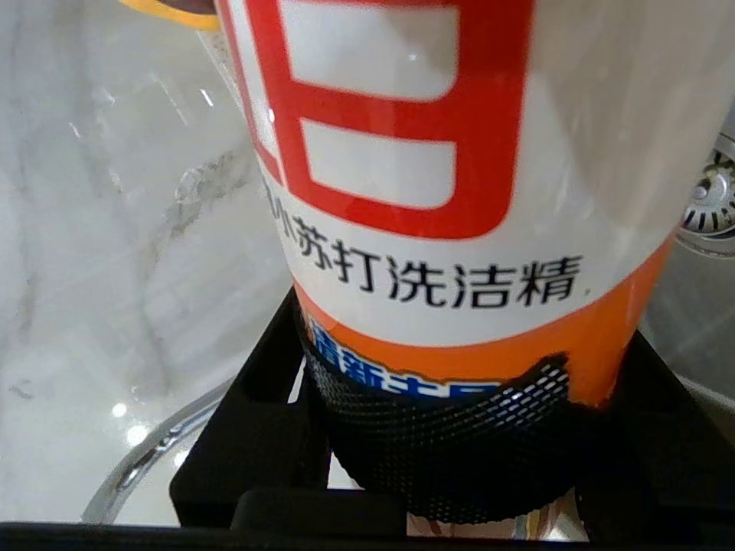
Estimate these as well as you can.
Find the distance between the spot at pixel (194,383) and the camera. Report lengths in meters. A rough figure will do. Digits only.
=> 0.50
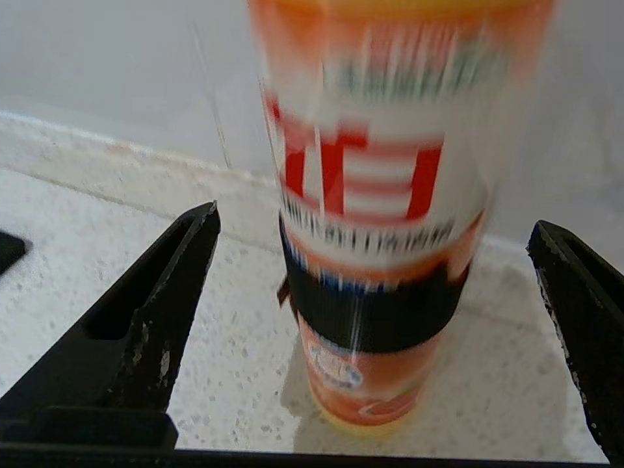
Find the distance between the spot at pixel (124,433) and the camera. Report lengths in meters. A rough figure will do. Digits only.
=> 0.06
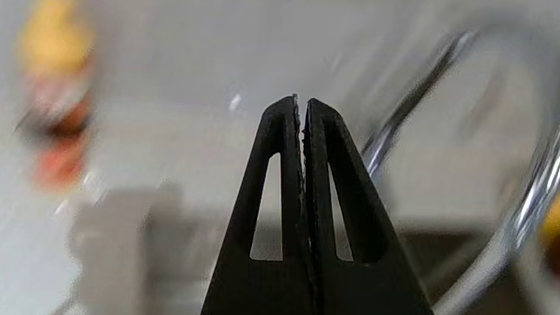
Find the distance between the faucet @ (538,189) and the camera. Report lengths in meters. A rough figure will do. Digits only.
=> 0.37
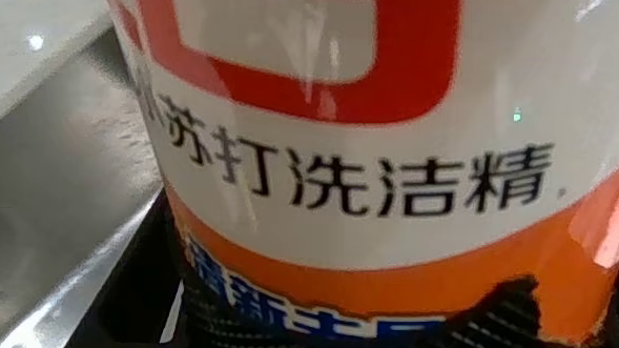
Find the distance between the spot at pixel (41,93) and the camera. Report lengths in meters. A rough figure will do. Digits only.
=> 0.47
